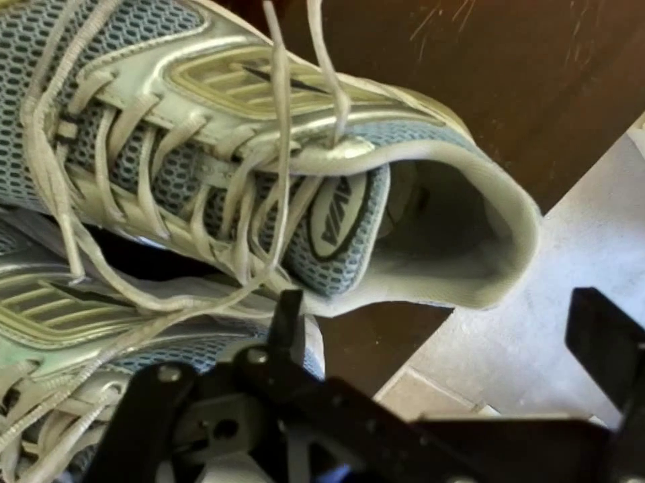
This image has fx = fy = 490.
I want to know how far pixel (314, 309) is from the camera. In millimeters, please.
165 millimeters
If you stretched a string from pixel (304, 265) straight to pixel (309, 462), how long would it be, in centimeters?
7.4 centimeters
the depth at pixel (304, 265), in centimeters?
16.2 centimeters
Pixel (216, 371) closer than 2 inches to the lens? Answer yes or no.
no
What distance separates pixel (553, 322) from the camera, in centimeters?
143.0 centimeters
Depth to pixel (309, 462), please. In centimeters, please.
9.8 centimeters
